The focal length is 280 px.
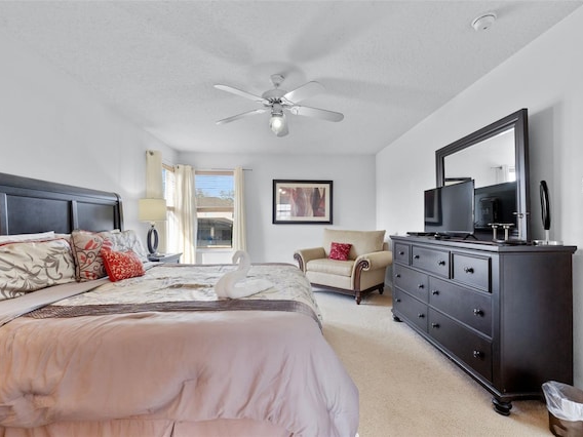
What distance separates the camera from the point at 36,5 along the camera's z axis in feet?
5.51

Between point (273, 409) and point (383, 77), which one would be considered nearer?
point (273, 409)

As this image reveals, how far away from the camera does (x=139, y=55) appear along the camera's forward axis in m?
2.16

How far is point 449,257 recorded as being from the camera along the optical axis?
2160 millimetres

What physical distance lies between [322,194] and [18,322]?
15.3 feet

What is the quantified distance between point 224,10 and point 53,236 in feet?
6.47

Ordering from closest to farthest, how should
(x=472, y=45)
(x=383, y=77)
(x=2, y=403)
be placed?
(x=2, y=403)
(x=472, y=45)
(x=383, y=77)

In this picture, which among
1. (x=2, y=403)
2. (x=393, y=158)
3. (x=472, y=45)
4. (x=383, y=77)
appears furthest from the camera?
(x=393, y=158)

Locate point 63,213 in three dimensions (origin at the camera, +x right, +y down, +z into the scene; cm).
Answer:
(-193, -4, 236)

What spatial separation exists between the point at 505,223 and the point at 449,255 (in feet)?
1.64

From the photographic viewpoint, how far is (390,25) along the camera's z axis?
5.93 ft

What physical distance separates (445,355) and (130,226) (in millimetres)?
3696

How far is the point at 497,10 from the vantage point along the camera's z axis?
169 cm

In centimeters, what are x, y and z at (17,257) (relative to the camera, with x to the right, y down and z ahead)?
(-152, 22, 156)

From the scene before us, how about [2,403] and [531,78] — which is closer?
[2,403]

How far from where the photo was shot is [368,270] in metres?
3.90

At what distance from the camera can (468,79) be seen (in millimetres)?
2512

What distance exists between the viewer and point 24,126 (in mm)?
2057

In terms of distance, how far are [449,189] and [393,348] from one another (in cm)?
157

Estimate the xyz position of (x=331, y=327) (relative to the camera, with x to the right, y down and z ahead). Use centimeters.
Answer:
(43, 118, 298)

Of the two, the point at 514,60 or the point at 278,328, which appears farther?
the point at 514,60

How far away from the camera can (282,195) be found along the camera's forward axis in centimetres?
533

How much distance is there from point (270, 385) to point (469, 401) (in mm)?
1507
